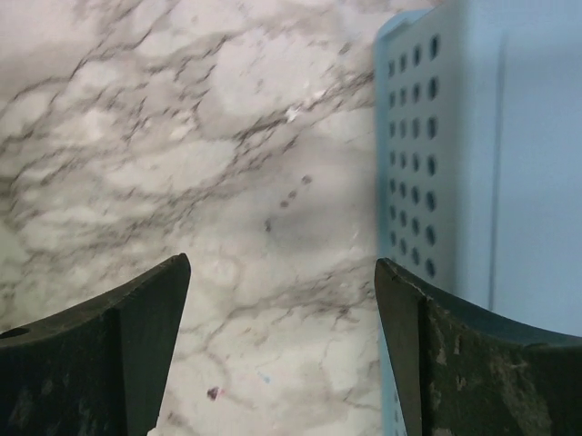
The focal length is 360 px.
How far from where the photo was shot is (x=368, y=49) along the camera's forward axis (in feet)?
0.62

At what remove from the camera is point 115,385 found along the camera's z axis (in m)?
0.09

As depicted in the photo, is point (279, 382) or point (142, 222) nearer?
point (142, 222)

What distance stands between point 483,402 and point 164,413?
0.23 m

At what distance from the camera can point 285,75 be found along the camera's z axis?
19.2cm

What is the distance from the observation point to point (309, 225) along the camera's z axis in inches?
8.34

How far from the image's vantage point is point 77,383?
7.5cm

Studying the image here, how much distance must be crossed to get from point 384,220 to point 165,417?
19.7 cm

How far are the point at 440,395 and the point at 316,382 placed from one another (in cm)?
17.0

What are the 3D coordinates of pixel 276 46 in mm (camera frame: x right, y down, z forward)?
(-9, -93, 188)

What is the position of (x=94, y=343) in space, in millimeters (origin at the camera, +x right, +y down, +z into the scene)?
(-46, 28, 81)

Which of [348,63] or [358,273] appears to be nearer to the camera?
[348,63]

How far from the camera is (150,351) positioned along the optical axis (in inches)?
4.39

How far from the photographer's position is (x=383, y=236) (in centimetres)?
21.5

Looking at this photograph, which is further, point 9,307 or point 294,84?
point 9,307

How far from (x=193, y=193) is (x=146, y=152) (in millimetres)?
34

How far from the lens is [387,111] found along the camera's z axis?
0.20 m
